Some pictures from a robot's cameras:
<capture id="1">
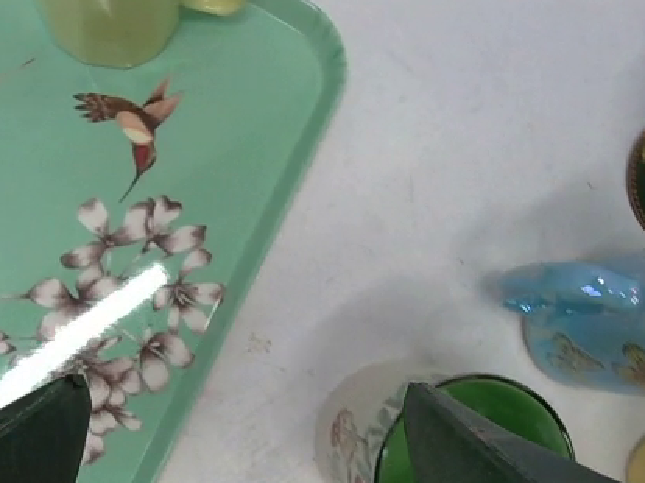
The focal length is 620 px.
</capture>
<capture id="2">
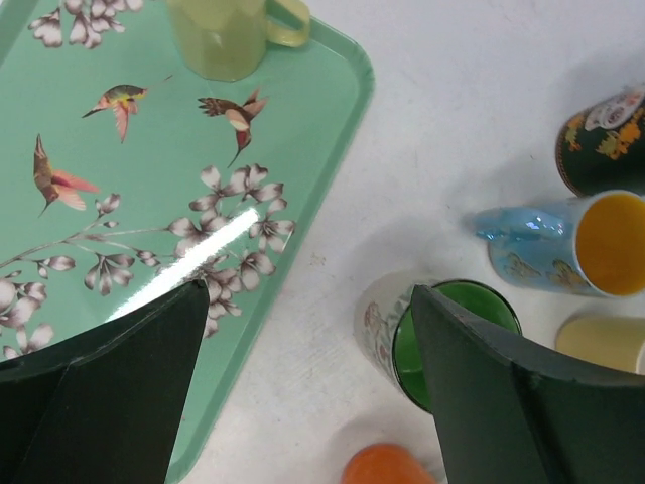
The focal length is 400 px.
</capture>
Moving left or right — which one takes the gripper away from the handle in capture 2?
left

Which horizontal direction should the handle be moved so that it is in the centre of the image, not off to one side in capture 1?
left

